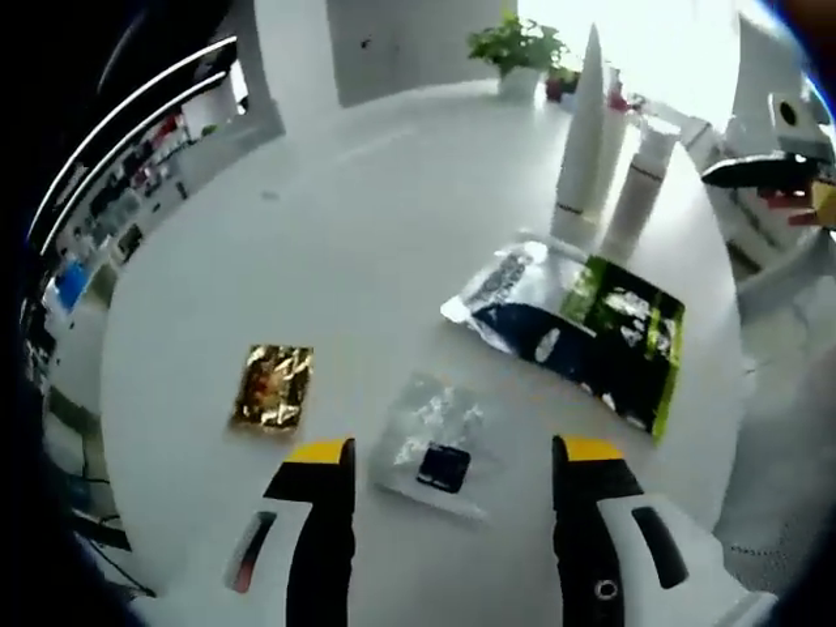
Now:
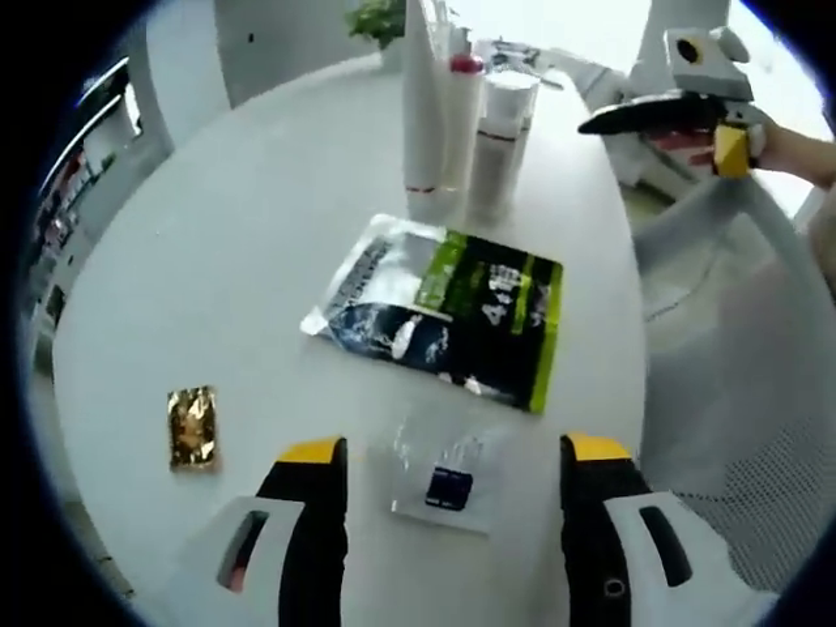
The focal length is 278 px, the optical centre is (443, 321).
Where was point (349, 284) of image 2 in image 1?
[495, 281]
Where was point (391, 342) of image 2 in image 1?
[535, 345]
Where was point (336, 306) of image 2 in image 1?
[480, 300]
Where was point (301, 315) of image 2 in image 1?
[439, 302]
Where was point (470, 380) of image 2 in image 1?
[606, 395]
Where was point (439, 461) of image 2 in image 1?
hidden
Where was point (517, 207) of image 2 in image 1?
[645, 243]
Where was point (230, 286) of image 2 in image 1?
[357, 258]
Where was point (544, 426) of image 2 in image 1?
[659, 453]
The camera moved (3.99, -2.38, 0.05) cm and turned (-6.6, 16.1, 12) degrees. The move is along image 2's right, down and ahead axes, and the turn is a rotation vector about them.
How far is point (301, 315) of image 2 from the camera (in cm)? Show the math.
In image 1: (439, 302)
Lens distortion: too large to triangulate
Depth ~ 17.2 cm
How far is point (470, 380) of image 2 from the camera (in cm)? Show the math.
In image 1: (606, 395)
Lens distortion: too large to triangulate
Depth ~ 15.5 cm
